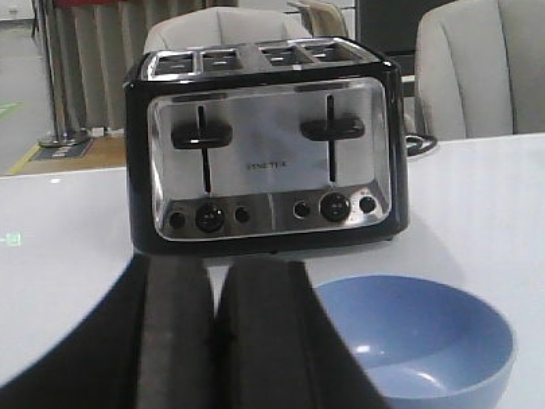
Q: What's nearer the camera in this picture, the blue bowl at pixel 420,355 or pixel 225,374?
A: pixel 225,374
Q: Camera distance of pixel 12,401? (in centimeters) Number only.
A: 7.3
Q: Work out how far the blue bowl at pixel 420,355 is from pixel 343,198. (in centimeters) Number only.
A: 19.4
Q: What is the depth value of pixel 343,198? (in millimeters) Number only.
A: 616
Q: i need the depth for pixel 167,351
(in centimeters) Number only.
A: 9.1
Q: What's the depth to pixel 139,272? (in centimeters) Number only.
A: 10.9
